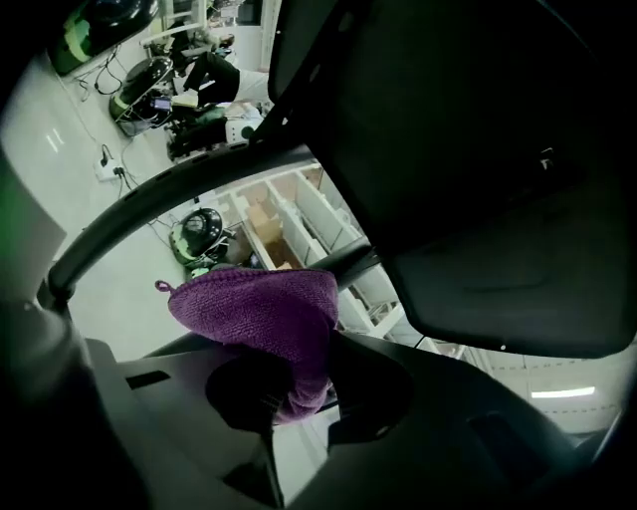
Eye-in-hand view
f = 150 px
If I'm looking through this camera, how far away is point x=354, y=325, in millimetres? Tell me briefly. Point x=354, y=325 lies at roughly 1403 mm from the camera.
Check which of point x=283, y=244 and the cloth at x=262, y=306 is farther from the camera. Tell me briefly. From the camera's viewpoint, the farther of point x=283, y=244 and the cloth at x=262, y=306 is point x=283, y=244.
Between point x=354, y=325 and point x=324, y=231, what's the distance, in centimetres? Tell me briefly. The distance of point x=354, y=325 from point x=324, y=231 is about 119.0 cm.
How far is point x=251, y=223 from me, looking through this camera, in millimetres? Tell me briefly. Point x=251, y=223 appears at a camera distance of 1260 mm.
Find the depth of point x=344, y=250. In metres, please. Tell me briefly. In camera coordinates, point x=344, y=250 has a depth of 0.201 m.
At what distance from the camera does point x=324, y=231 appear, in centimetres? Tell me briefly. The distance between the lens and point x=324, y=231 is 196.9 cm.
